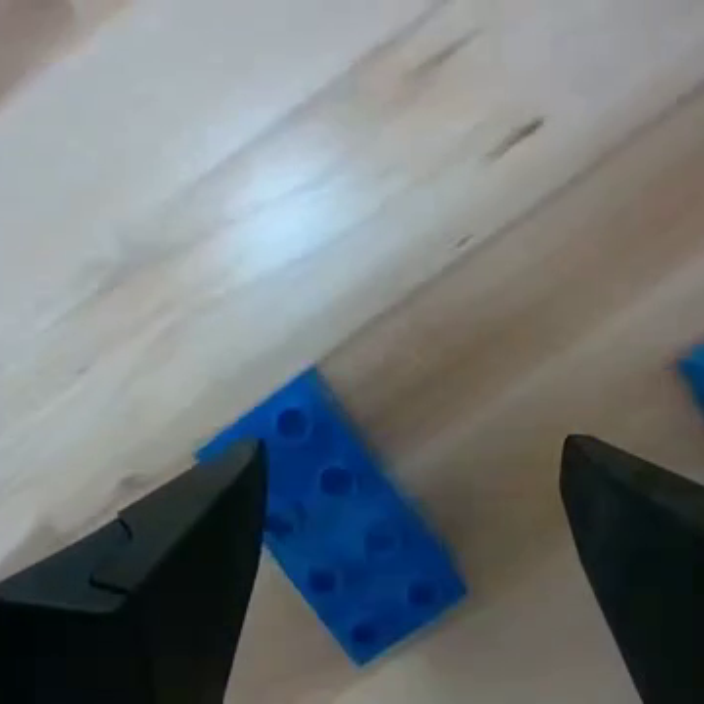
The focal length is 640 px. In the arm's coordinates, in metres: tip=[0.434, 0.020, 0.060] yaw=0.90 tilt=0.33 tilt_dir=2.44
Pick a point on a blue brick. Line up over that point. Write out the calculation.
Blue brick: pixel (339, 517)
Spot straight below the gripper: (392, 430)
Error right in the picture ≈ -0.014 m
Error up in the picture ≈ -0.018 m
Picture right, in the arm's axes = (cos(yaw), sin(yaw)) = (cos(0.90), sin(0.90)) = (0.622, 0.783)
Picture up, in the arm's axes = (-sin(yaw), cos(yaw)) = (-0.783, 0.622)
Move = error right · picture right + error up · picture up = -0.014 · (0.622, 0.783) + (-0.018) · (-0.783, 0.622) = (0.005, -0.022) m
Target = tip + move = (0.434, 0.020) + (0.005, -0.022) = (0.439, -0.002) m
Distance to move = √(0.005² + (-0.022)²) = 0.023 m
Lined up already (within 0.02 m)? 0.023 ≥ 0.02, so no
